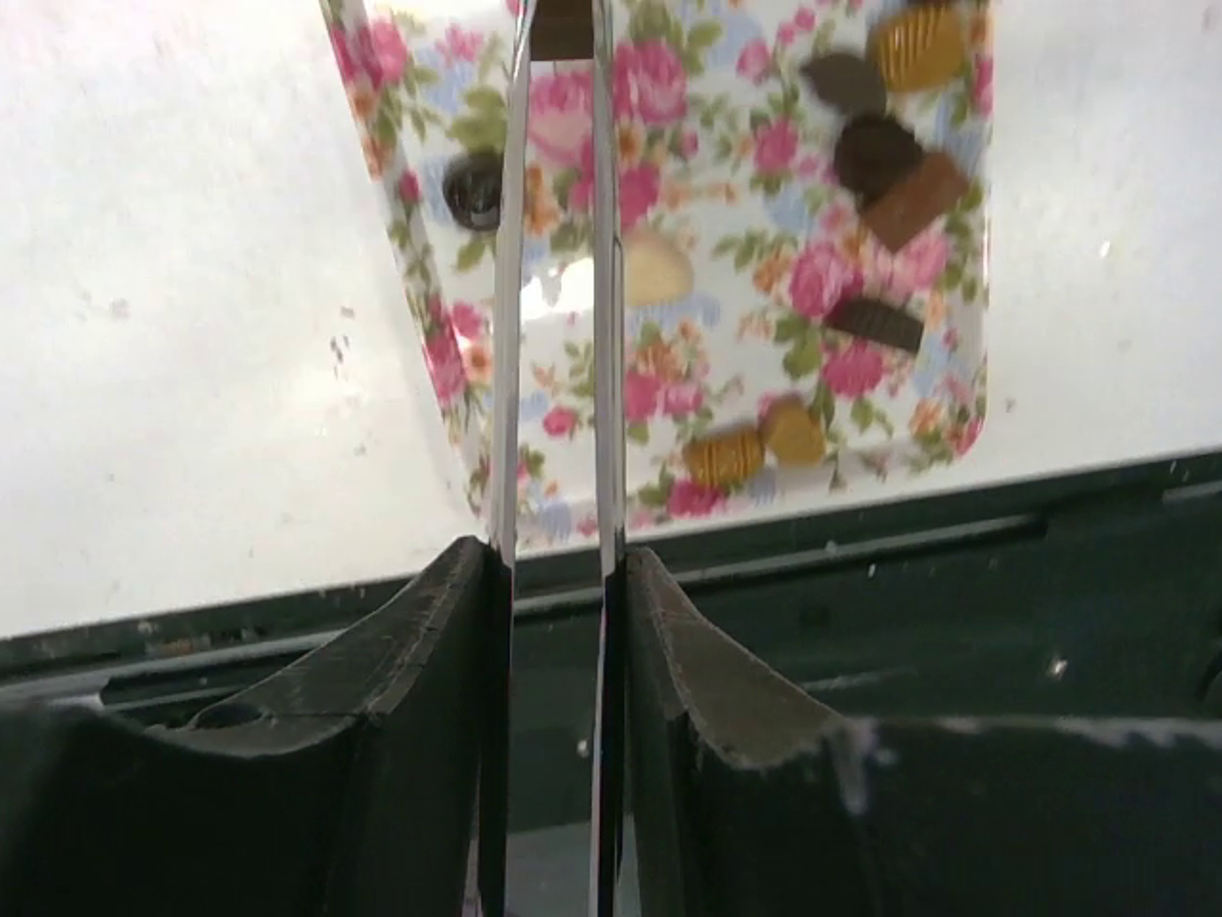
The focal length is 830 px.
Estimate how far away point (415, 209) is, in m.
0.30
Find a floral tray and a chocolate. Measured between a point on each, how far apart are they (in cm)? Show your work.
Floral tray: pixel (728, 128), depth ≈ 29.3 cm
Chocolate: pixel (925, 195), depth ≈ 29.1 cm
Gap in the image plane ≈ 7.4 cm
Depth gap = 29.3 - 29.1 = 0.2 cm
Distance = √(gap in the image plane² + depth gap²) = √(7.4² + 0.2²) = 7.4 cm
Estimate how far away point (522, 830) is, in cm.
44.7
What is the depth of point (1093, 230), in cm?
31.9
